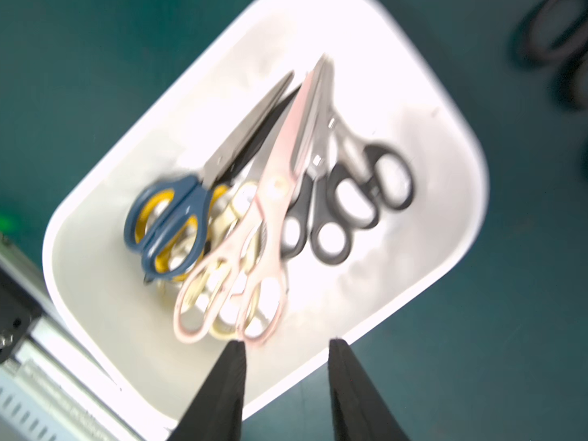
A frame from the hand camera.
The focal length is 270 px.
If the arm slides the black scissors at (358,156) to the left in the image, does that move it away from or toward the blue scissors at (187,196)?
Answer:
Toward
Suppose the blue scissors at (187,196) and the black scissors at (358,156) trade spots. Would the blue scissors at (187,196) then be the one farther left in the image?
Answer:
No
